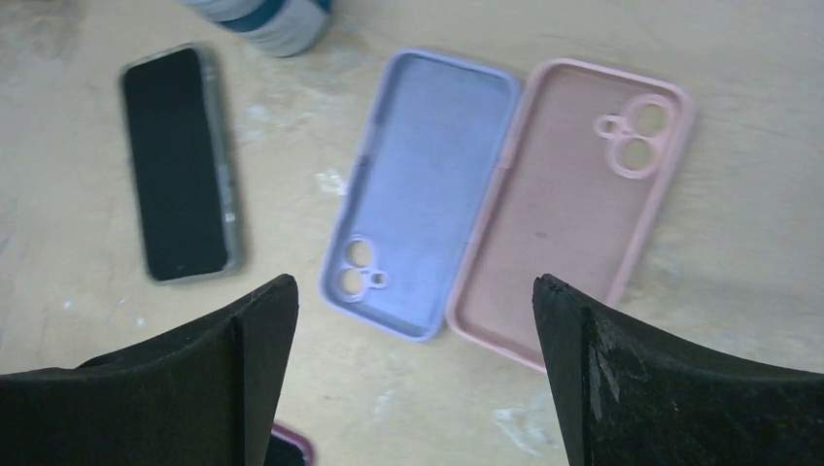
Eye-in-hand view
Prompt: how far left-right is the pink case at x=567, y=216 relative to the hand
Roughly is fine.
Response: 8 centimeters to the right

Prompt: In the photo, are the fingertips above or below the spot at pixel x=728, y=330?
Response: Above

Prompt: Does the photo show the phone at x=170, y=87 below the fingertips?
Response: No

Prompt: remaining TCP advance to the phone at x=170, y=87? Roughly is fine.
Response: 16 centimeters

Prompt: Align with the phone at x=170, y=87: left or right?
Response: Left

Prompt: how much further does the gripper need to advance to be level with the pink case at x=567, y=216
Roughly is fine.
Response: 6 centimeters

